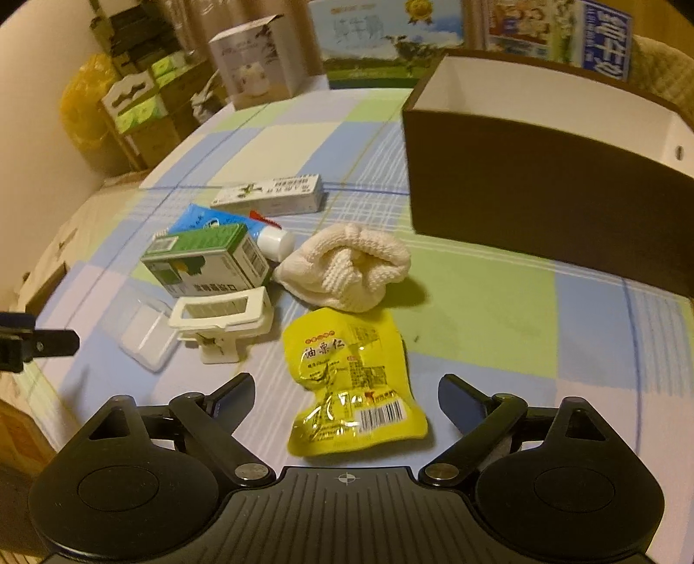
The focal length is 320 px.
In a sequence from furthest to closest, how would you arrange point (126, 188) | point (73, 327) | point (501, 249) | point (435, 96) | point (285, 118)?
point (126, 188)
point (285, 118)
point (73, 327)
point (435, 96)
point (501, 249)

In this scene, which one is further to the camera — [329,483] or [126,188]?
[126,188]

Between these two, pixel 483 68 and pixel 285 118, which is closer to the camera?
pixel 483 68

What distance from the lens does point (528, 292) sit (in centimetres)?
22.6

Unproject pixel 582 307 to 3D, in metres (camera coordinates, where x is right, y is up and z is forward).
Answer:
(0.186, -0.005, 0.208)

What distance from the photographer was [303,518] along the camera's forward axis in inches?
1.77

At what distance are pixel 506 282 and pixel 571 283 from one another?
6.0 centimetres

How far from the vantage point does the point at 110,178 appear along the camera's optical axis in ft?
4.230

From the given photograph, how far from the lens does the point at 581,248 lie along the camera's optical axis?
21.4cm

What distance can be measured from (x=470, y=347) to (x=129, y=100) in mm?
1697

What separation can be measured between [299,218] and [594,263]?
0.953 ft

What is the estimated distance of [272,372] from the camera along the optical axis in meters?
0.227

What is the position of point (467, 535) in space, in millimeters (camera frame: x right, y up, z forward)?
(19, -38, 40)

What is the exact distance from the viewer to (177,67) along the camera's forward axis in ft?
3.416

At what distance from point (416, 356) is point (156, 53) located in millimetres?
2133

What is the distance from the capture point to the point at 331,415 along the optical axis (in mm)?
183

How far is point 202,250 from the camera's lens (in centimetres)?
22.4

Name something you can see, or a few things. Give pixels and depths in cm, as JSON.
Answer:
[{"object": "yellow snack packet", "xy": [351, 382], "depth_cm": 19.2}, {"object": "rolled white glove", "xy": [348, 268], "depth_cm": 20.6}, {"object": "open brown box", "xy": [542, 208], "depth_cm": 20.5}, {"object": "white clip", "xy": [222, 317], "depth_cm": 23.0}, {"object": "white appliance box", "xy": [256, 61], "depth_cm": 49.2}]
